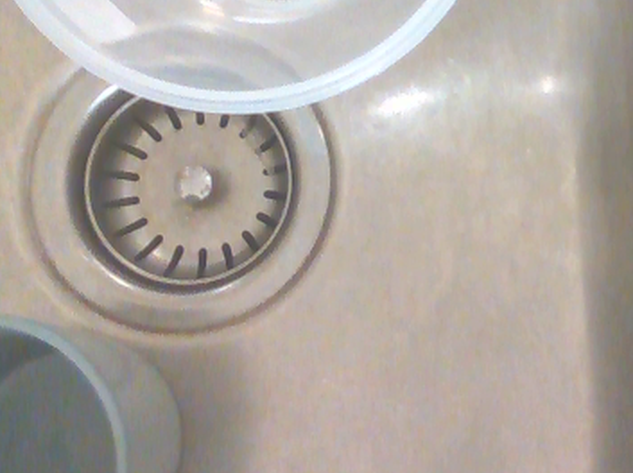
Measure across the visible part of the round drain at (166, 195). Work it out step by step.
True size ≈ 7.6 cm
Edge pixels: (85, 185), (290, 211)
Apparent size = sqrt((290 - 85)^2 + (211 - 185)^2) = 207 px
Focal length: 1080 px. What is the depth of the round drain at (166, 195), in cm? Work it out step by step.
Depth = focal length * true size / apparent size = 1080 * 7.6 / 207 = 39.7 cm
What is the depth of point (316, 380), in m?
0.388
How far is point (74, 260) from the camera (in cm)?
39.7
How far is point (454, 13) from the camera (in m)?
0.396
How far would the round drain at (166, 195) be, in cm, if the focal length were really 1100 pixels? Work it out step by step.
Depth = focal length * true size / apparent size = 1100 * 7.6 / 207 = 40.4 cm
